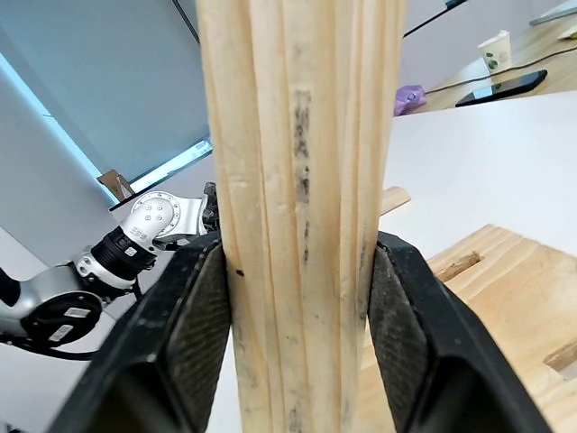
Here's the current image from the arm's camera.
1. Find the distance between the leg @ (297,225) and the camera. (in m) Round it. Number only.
0.07
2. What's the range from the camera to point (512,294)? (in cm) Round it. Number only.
16
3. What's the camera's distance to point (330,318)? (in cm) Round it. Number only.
8
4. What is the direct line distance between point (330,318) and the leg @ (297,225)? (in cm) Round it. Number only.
3
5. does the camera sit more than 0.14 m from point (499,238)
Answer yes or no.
Yes
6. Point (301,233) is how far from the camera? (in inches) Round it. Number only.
3
